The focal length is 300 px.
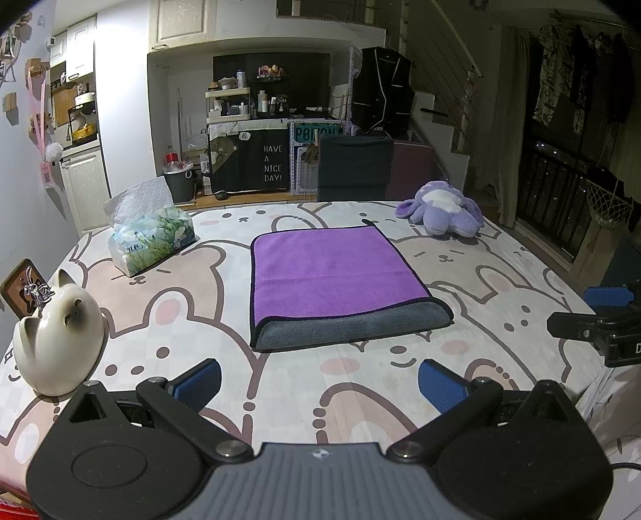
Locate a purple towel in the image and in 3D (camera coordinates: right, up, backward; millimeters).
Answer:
[337,267], at (33, 45, -543)

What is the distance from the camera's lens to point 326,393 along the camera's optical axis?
1.111 ft

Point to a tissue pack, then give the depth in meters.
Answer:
(150, 239), 0.503 meters

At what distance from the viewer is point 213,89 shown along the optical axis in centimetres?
174.1

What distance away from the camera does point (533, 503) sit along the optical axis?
0.110ft

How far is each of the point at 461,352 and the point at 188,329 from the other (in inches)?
15.77

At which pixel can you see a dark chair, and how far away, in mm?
(354,169), 1364 mm

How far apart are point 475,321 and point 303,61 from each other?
2.482 metres

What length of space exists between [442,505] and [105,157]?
2.537 m

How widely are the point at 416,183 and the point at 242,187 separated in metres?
1.365

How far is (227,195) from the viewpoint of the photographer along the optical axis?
2.199 m

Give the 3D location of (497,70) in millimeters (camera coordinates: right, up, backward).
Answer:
(1810, 2261, -1996)

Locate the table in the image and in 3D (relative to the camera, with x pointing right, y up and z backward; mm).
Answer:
[480, 280], at (325, 25, -542)

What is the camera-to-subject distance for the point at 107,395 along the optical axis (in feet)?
0.241

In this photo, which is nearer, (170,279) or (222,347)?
(222,347)

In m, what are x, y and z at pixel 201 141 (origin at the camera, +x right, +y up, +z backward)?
(-1.021, 1.303, -2.208)

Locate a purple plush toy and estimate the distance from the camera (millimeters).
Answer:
(440, 213), 653 millimeters

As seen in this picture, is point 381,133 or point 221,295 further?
point 381,133

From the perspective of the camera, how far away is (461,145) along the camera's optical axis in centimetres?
222.7

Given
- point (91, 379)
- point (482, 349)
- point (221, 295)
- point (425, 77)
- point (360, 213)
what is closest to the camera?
point (91, 379)

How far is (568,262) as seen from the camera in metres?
2.047

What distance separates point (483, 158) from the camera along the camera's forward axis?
264.3cm
